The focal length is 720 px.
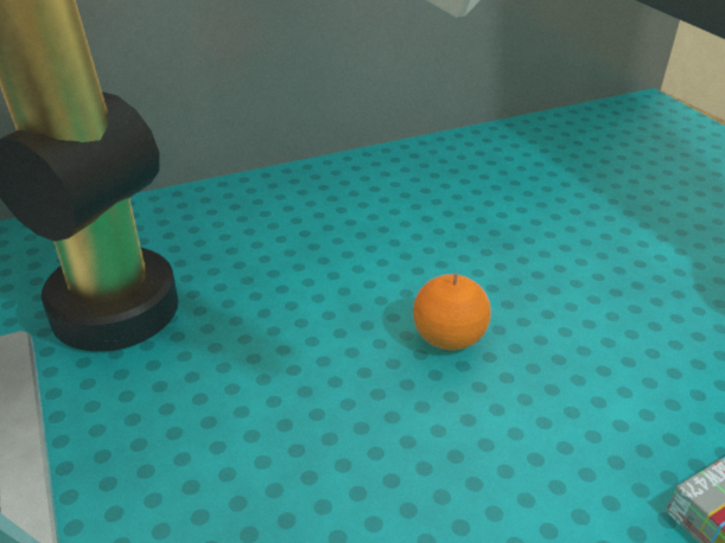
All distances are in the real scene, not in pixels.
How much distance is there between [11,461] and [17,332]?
0.129 m

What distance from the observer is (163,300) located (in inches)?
22.19

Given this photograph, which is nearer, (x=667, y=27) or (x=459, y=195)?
(x=459, y=195)

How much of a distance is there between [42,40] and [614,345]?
459mm

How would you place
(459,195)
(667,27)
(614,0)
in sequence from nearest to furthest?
(459,195) → (614,0) → (667,27)

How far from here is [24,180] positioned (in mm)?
478

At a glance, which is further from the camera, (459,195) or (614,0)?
(614,0)

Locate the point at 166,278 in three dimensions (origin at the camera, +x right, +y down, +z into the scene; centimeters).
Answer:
(-15.6, 0.5, 57.6)

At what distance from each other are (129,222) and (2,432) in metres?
0.168

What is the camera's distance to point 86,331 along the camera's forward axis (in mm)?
540

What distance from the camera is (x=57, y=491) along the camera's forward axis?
0.458 metres

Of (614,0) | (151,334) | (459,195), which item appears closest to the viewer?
(151,334)

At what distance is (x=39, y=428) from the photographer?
0.483 metres

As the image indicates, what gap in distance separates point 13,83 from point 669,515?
19.24 inches

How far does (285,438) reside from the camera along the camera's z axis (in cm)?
49.3

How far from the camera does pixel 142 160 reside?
20.22 inches

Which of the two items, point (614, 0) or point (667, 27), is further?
point (667, 27)

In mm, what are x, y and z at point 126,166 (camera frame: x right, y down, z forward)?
(-164, -73, 501)

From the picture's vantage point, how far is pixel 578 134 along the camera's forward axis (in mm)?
859

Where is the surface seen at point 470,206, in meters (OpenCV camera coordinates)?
(0.110, -0.066, 0.729)

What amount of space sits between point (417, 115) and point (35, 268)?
1.447ft

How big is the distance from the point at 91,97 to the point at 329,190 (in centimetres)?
31.4

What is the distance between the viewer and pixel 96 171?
1.576 ft
